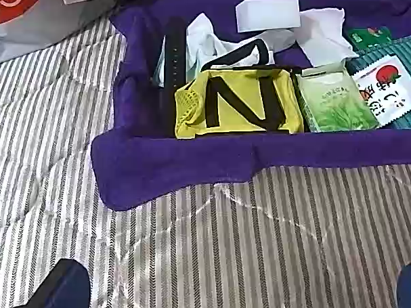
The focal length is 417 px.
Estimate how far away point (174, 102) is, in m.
0.356
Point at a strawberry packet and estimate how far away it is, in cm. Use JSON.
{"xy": [387, 91], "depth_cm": 36.9}
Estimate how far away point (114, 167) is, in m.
0.304
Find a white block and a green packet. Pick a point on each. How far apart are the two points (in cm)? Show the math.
White block: at (268, 14), depth ≈ 36.7 cm
Green packet: at (336, 104), depth ≈ 35.2 cm
Difference across the image ≈ 10.3 cm
Depth difference = 36.7 - 35.2 = 1.5 cm
Distance = sqrt(difference across the image^2 + depth difference^2) = sqrt(10.3^2 + 1.5^2) = 10.4 cm
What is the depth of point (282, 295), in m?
0.283
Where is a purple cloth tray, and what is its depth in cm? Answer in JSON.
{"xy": [183, 158], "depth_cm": 31.5}
